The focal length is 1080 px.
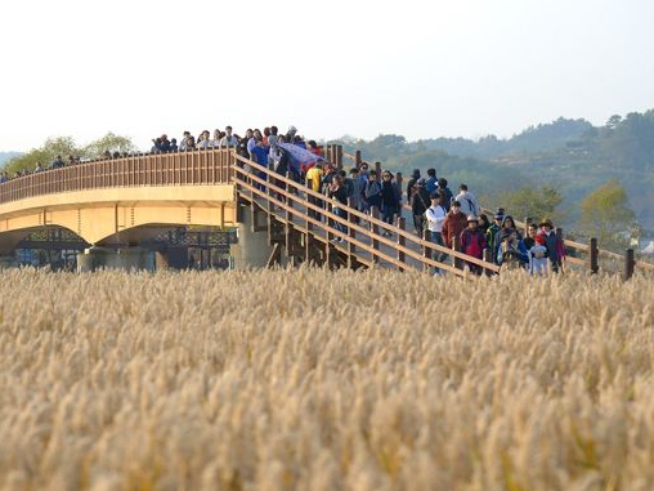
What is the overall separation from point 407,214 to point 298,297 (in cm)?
1935

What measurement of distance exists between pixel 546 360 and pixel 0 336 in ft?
12.7

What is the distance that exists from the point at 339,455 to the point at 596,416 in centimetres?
120

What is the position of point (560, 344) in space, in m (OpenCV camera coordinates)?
(1.60, 0.68, 7.53)

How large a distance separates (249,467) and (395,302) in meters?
7.59

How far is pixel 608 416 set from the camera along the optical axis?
459 centimetres

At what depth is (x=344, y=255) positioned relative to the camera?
2506cm

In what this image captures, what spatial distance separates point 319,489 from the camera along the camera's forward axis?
331 cm

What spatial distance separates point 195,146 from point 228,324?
87.8ft

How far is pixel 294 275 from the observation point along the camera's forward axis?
1427cm

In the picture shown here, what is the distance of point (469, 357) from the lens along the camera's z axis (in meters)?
7.24

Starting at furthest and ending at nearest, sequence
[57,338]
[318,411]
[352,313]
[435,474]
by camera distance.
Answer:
[352,313], [57,338], [318,411], [435,474]

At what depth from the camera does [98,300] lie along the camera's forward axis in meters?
11.1

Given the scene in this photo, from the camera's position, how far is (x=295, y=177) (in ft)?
92.5

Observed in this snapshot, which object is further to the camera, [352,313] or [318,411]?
[352,313]

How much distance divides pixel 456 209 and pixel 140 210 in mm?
24141

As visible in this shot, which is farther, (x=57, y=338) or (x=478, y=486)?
(x=57, y=338)

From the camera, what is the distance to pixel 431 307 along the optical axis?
35.7 ft

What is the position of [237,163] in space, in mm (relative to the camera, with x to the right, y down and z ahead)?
(-2485, -2287, 29993)

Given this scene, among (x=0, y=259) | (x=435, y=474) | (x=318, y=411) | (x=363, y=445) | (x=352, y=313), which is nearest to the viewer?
(x=435, y=474)

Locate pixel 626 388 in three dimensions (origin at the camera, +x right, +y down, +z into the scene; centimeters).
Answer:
(169, 81, 619)

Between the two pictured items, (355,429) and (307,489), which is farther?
(355,429)

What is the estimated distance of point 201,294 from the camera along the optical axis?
12194 mm
